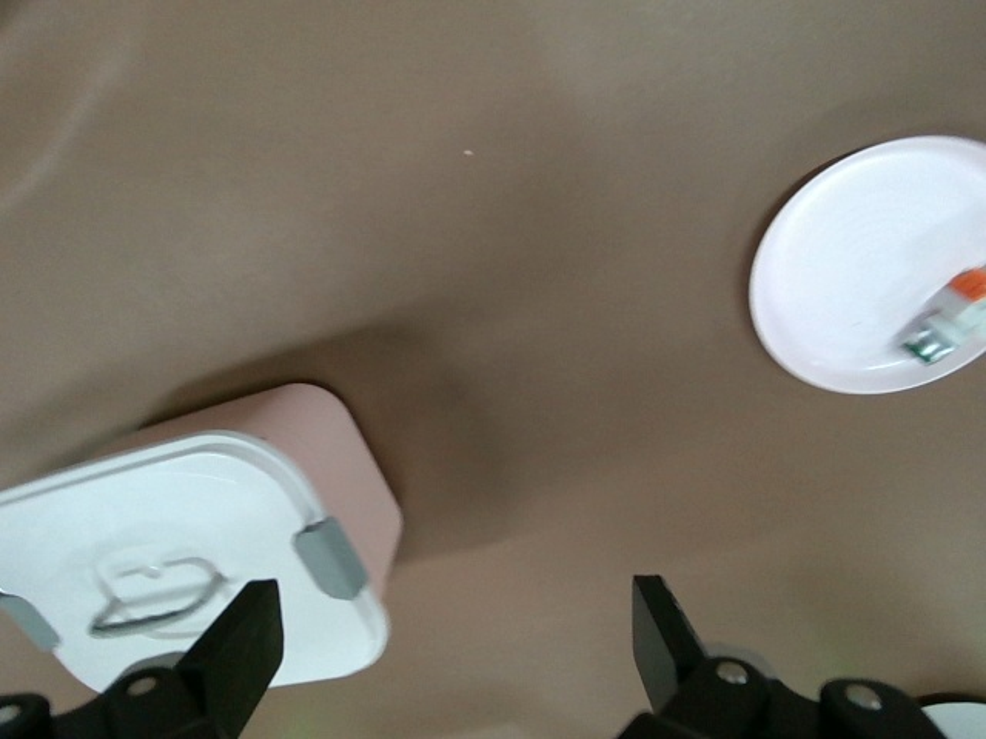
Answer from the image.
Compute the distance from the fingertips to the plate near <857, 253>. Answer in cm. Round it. 40 cm
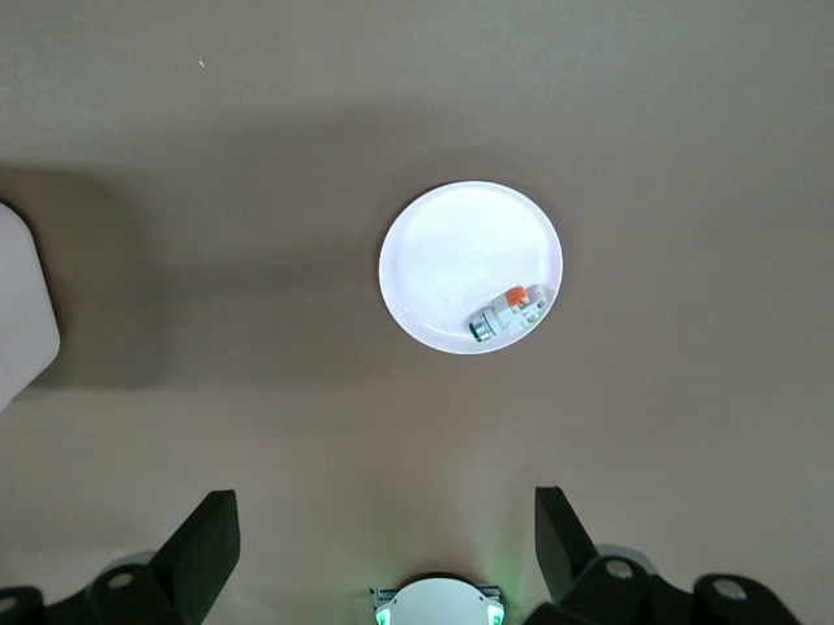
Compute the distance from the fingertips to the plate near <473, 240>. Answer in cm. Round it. 38 cm
